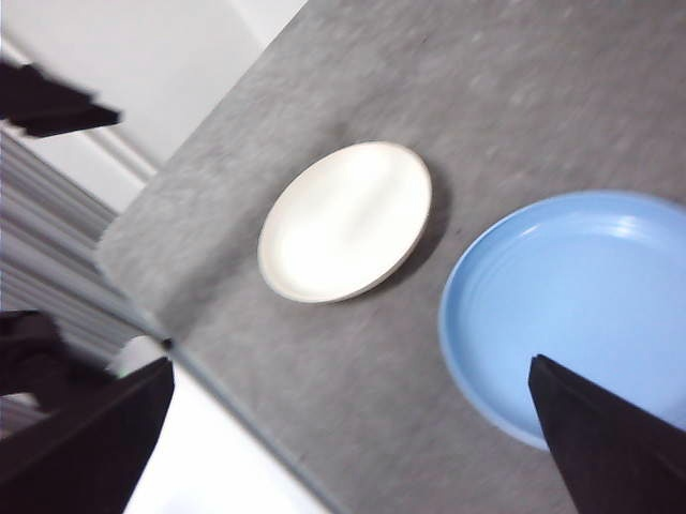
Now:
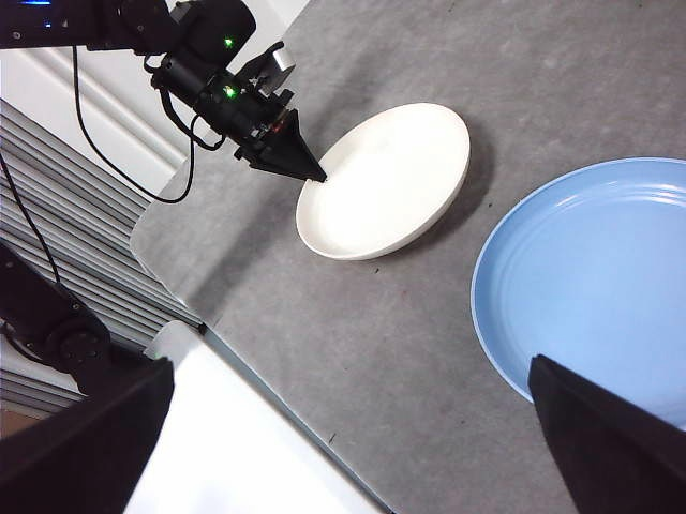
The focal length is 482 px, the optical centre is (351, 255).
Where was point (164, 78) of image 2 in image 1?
moved
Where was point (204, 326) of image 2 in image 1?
[170, 341]
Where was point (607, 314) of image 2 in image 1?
[568, 338]
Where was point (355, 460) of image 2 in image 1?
[324, 481]
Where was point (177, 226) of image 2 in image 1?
[145, 240]
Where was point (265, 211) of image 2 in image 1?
[237, 228]
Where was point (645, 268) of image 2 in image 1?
[603, 295]
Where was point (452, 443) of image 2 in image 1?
[421, 463]
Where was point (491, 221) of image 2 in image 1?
[460, 246]
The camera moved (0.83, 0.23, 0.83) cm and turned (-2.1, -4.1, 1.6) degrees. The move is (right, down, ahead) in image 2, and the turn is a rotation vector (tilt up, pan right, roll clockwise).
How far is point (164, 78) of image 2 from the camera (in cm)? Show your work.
Match in image 1: it moved, so can't triangulate
Depth ≈ 44.7 cm
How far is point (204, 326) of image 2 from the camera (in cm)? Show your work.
Match in image 1: (170, 341)
Lens distortion: small
Corrected for the turn = (170, 341) rotated by (2.1, 4.1, -1.6) degrees = (211, 325)
Disparity in x = 211 - 204 = 7 px, too small to triangulate
Depth ≈ 59.0 cm
